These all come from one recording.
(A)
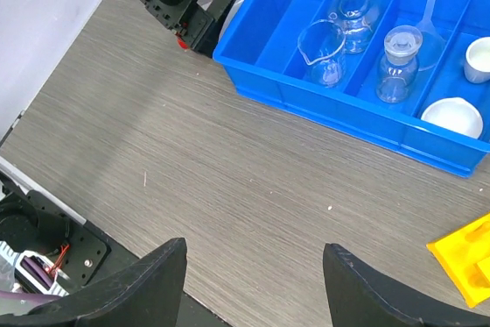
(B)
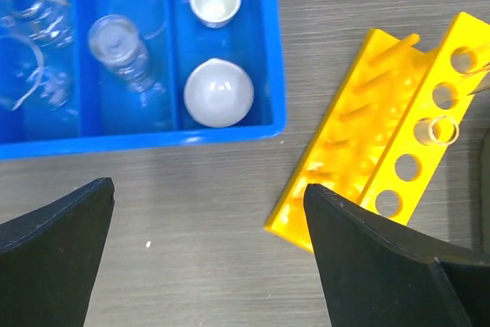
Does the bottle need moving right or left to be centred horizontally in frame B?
right
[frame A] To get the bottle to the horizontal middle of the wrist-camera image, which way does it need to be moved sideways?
left
